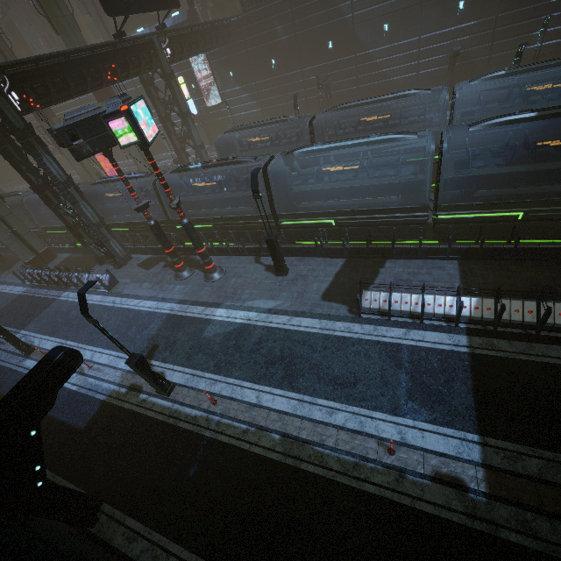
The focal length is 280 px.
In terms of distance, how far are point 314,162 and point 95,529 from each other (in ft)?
72.2

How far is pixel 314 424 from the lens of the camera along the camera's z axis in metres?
9.46

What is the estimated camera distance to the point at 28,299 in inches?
837

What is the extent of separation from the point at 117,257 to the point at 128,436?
13.8 meters

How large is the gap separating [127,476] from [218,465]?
135 inches

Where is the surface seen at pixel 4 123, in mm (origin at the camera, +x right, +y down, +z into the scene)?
(-14512, -8283, 14766)

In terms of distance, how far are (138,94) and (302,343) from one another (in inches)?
1809

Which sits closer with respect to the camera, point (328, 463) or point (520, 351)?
point (328, 463)

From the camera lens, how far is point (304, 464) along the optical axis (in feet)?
28.6

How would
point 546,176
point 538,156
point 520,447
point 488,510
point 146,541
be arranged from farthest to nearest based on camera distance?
point 546,176
point 538,156
point 146,541
point 520,447
point 488,510

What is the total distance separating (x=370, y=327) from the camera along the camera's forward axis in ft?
38.4

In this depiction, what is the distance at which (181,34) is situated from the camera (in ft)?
79.4

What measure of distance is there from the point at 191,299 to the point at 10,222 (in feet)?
61.3

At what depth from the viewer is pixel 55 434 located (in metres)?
11.9

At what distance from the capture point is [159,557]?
7957mm

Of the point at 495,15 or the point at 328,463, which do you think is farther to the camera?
the point at 495,15

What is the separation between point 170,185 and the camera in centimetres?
1959

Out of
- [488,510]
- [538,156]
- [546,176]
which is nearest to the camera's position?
[488,510]

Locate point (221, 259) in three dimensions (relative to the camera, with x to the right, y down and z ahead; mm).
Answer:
(-3886, -1410, 18422)

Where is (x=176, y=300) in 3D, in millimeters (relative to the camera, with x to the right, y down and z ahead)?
(-6093, 1157, 16453)

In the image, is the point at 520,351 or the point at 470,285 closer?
the point at 520,351

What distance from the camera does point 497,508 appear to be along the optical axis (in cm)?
696

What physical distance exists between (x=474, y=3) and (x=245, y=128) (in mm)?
23149
